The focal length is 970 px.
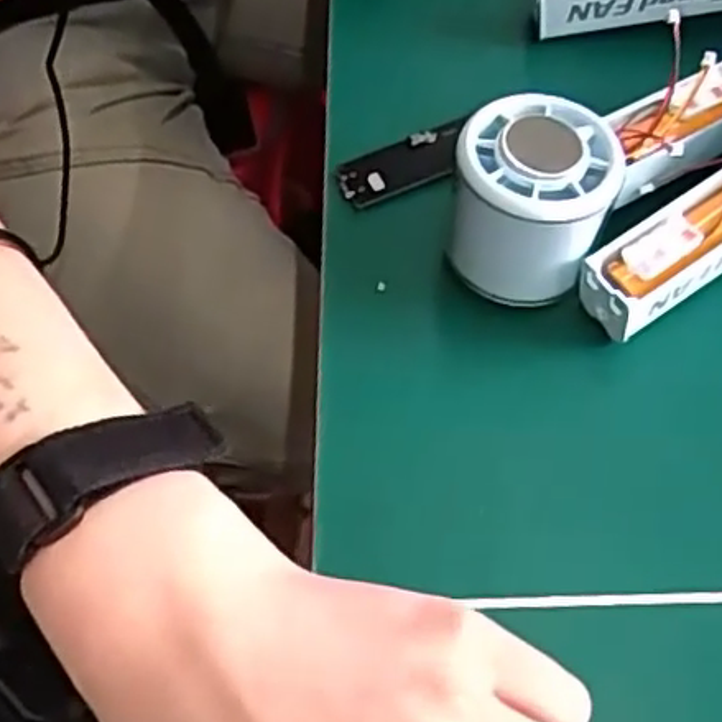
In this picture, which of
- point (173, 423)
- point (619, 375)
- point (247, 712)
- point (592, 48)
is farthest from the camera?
point (592, 48)

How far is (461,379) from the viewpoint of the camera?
0.365 meters

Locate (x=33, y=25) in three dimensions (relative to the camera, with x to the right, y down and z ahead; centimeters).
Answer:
(-21.6, -22.3, 64.4)

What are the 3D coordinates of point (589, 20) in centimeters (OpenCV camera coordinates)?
(10.3, -15.4, 42.5)

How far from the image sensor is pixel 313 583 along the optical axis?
258 mm

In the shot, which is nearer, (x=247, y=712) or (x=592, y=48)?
(x=247, y=712)

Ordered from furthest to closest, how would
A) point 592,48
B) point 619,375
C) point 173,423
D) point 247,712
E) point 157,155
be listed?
1. point 157,155
2. point 592,48
3. point 619,375
4. point 173,423
5. point 247,712

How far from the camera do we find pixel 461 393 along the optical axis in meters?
0.362

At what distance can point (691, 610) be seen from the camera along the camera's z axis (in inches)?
12.24

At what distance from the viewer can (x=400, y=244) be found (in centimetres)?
38.3

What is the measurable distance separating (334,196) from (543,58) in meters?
0.124

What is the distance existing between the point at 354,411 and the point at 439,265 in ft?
0.221

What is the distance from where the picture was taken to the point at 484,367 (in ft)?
1.198

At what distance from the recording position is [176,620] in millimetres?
237

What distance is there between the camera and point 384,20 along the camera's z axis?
459mm

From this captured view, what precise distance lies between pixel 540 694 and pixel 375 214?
0.692ft

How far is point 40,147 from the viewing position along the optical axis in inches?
24.41

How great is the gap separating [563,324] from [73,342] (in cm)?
17.8

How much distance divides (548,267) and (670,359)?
0.190 ft

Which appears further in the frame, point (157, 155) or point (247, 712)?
point (157, 155)

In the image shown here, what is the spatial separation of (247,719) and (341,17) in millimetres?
342

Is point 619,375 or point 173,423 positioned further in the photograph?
point 619,375

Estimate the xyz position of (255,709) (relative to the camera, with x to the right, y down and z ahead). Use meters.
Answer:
(-0.023, 0.077, 0.221)
